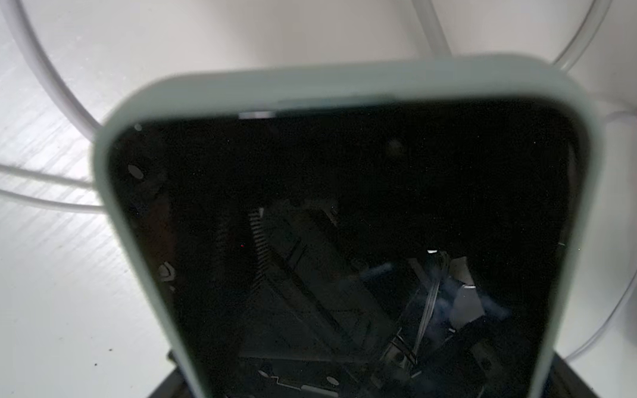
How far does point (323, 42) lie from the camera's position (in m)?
0.15

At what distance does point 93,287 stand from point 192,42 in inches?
4.15

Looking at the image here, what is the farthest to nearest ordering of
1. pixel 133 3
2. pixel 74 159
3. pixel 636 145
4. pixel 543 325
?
pixel 636 145 → pixel 74 159 → pixel 133 3 → pixel 543 325

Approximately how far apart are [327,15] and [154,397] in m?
0.12

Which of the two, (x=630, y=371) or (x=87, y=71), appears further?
(x=630, y=371)

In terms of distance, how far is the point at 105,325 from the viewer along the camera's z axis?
0.20 metres

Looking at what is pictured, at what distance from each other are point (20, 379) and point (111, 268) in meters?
0.06

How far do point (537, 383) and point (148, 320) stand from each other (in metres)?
0.17

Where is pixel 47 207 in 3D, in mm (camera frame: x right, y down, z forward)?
(-97, 1, 163)

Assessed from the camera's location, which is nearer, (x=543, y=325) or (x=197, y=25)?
(x=543, y=325)

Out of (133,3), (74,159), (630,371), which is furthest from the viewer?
(630,371)

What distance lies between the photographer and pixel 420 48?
0.518 ft

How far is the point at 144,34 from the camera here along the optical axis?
0.456 ft

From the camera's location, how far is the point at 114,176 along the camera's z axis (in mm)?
62

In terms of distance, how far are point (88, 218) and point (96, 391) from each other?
0.09 m

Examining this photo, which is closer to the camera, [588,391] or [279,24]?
[588,391]

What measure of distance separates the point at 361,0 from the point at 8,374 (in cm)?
20.6

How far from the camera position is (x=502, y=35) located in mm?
163

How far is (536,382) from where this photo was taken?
81mm

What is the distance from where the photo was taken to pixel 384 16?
149mm

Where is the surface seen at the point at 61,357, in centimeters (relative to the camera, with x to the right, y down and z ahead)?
(-10.8, 6.1, 19.9)

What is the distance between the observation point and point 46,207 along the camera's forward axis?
16.3 centimetres

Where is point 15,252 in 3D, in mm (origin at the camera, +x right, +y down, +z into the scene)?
(-111, 17, 171)
